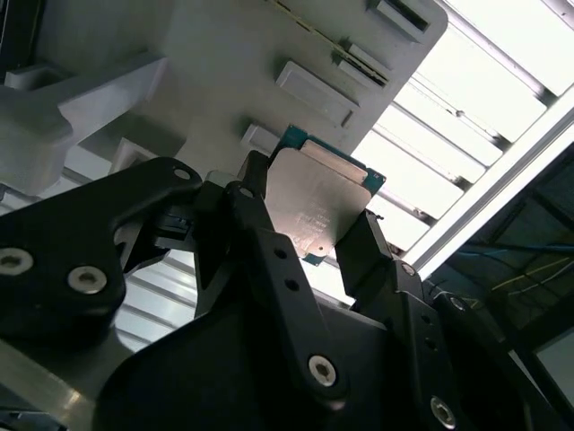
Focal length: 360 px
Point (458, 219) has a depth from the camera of 297 millimeters.
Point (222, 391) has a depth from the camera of 60 millimeters.
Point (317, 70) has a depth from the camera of 232 millimeters.
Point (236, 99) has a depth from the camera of 243 millimeters.
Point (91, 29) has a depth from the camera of 221 millimeters.
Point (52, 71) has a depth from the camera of 228 millimeters.
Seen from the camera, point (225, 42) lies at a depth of 225 millimeters.
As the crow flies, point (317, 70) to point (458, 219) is 172 millimeters.
